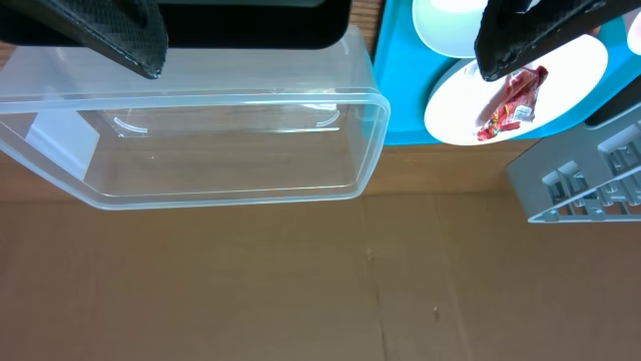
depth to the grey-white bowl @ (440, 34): 26.6 centimeters
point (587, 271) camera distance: 62.0 centimeters
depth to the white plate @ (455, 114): 41.4 centimeters
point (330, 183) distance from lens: 40.5 centimeters
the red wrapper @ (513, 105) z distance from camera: 37.9 centimeters
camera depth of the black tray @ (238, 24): 26.0 centimeters
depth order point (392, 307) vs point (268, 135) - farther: point (392, 307)
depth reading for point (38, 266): 52.8 centimeters
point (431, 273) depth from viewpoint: 58.7 centimeters
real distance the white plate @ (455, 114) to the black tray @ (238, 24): 28.5 centimeters
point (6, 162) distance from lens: 45.8 centimeters
